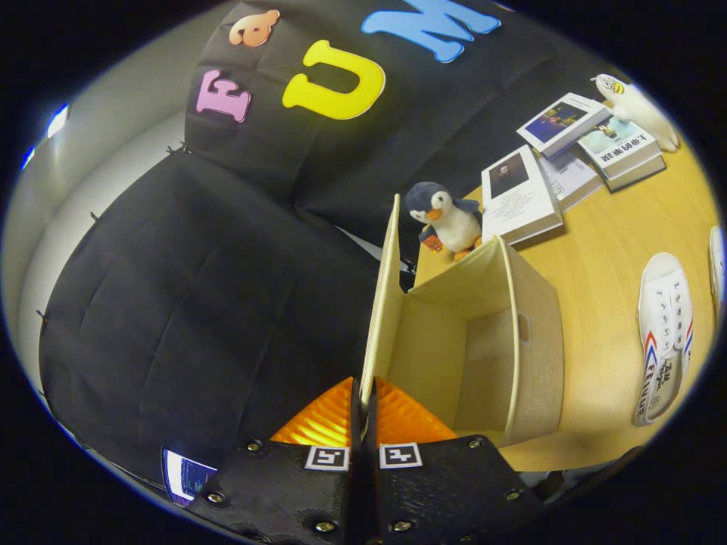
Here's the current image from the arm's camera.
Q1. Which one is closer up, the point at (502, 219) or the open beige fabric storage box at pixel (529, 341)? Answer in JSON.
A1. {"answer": "open beige fabric storage box at pixel (529, 341)"}

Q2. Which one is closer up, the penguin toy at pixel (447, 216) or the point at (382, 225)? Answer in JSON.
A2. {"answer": "penguin toy at pixel (447, 216)"}

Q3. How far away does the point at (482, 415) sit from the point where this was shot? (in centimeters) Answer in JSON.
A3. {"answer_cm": 29.8}

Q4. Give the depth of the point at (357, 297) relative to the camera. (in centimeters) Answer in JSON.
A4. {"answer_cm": 104.7}

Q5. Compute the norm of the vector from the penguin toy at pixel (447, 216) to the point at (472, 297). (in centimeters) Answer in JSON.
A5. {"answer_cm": 23.2}

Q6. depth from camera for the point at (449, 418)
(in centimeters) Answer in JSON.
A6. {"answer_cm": 33.1}

